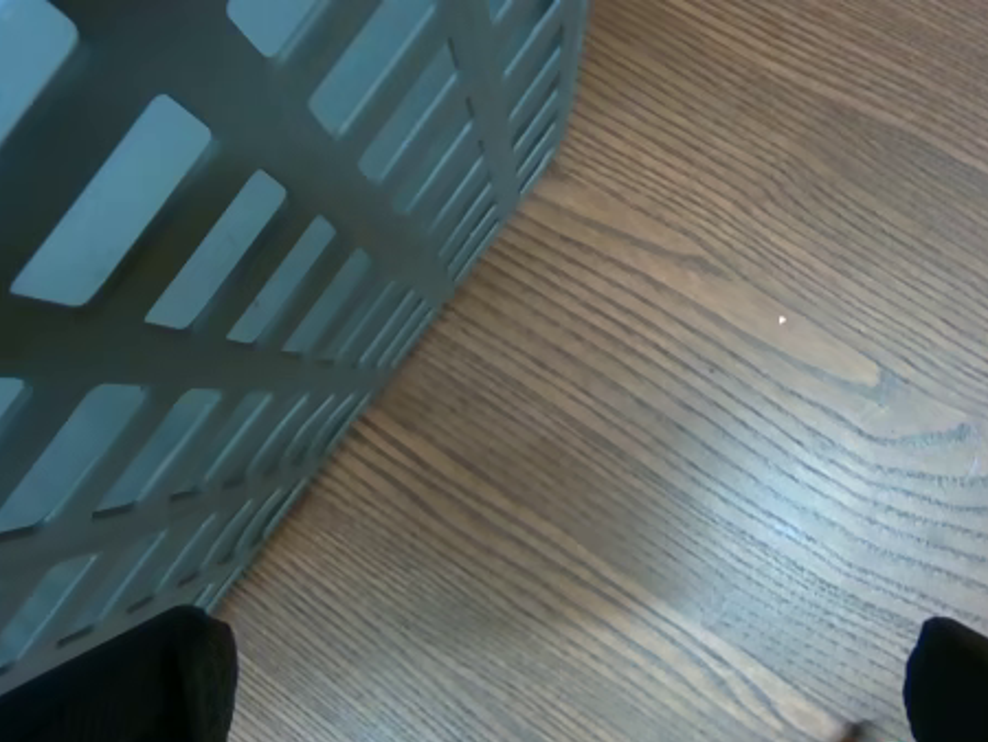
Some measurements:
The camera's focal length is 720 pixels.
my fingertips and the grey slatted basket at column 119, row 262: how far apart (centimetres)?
8.0 centimetres

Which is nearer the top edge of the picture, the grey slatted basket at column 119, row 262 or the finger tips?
the grey slatted basket at column 119, row 262

